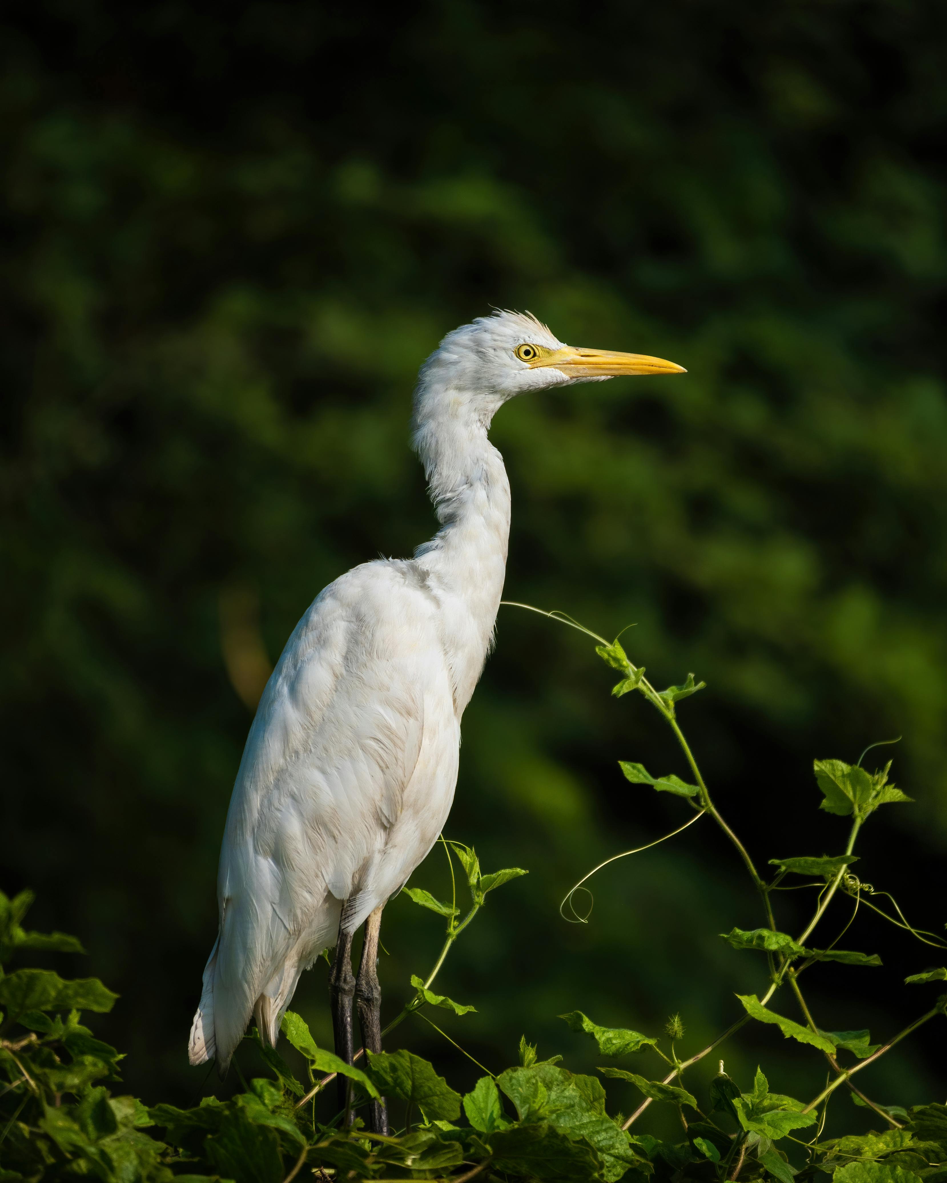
Operator: distance from camera to the white egret at 373,708? Use meters.
Robot: 0.741
Operator: which is nearer, the surface at 34,991 or the surface at 313,923
Robot: surface at 34,991
Operator: Which is at a greater distance from the camera, the surface at 326,734 or the surface at 13,1005?
Robot: surface at 326,734
Operator: I want to know how far the white egret at 373,708 is from the surface at 13,1005. Use meters.
Robot: 0.258
